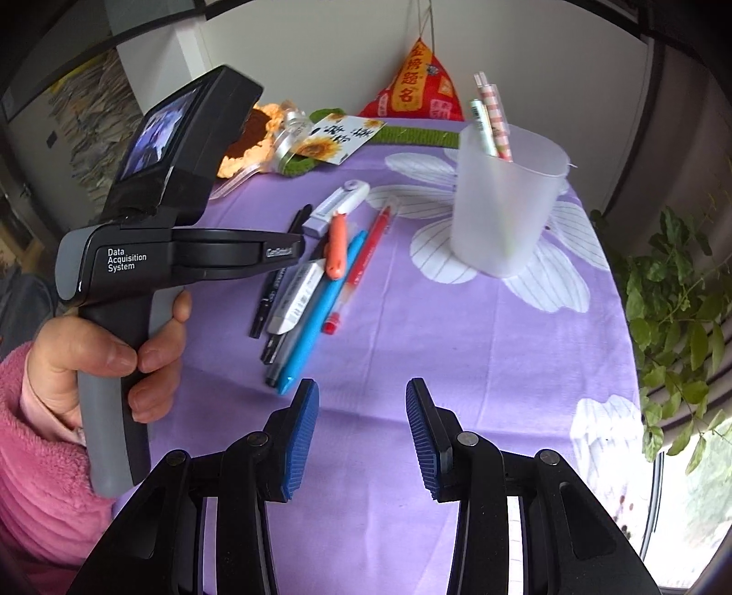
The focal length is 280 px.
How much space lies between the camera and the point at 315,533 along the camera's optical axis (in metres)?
0.121

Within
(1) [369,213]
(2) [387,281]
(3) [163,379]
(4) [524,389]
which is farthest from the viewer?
(1) [369,213]

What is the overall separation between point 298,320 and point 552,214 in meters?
0.263

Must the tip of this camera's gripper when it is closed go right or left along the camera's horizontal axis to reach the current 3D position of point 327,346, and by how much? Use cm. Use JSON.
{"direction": "left", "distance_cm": 2.4}

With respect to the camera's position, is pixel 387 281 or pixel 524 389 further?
pixel 387 281

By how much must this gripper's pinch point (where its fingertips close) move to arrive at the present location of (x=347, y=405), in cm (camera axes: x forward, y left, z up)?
(3.1, 1.0, -1.8)

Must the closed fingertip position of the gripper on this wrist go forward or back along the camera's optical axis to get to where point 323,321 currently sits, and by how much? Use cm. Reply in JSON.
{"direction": "forward", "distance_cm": 5.7}

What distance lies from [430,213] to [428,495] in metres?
0.222

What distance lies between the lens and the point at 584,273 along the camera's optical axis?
0.188m

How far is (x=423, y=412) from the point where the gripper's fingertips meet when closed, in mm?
40

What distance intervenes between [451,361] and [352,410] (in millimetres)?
67

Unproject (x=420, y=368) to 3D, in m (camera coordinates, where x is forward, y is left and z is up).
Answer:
(0.167, -0.034, -0.034)

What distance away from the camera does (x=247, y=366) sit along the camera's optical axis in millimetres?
180

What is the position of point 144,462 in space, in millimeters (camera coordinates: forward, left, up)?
(100, 116, -79)

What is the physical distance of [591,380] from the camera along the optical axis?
0.468 feet

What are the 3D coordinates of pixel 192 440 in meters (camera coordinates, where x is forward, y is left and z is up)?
(0.155, 0.118, -0.088)

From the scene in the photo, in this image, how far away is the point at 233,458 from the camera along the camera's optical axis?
0.066 m

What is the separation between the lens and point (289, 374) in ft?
0.547

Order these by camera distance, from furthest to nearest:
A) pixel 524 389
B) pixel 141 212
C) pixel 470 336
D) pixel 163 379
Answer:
pixel 470 336, pixel 524 389, pixel 163 379, pixel 141 212

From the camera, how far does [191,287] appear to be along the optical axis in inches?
8.94

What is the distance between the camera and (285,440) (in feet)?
0.254

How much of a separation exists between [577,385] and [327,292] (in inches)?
7.27

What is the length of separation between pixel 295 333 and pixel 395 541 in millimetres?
143

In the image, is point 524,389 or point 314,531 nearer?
point 314,531

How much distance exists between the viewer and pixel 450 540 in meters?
0.111

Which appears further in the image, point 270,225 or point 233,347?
point 270,225

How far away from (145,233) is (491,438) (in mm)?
187
